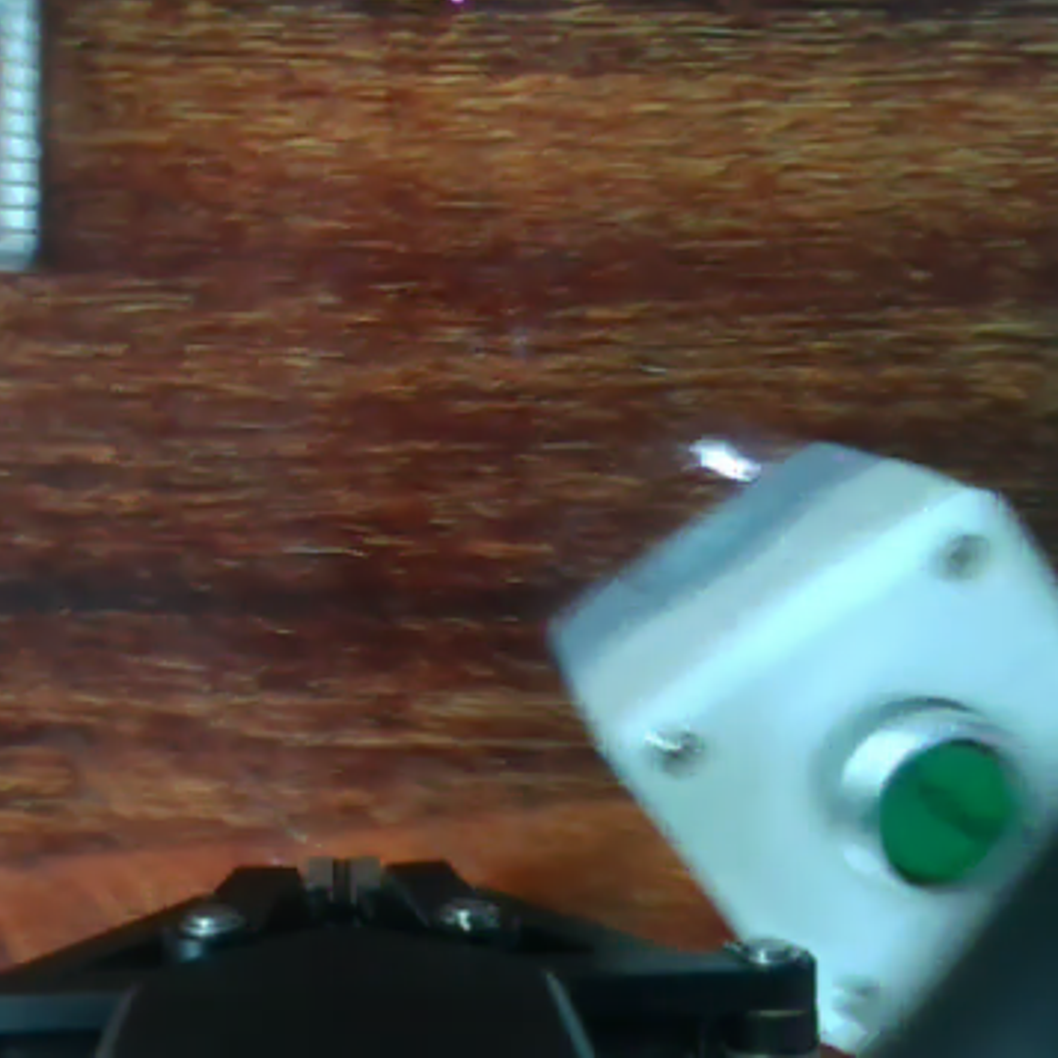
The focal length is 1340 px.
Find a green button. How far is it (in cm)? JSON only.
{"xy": [946, 803], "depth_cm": 20.0}
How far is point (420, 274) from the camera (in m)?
0.271
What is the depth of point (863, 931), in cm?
21.5
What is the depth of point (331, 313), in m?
0.272
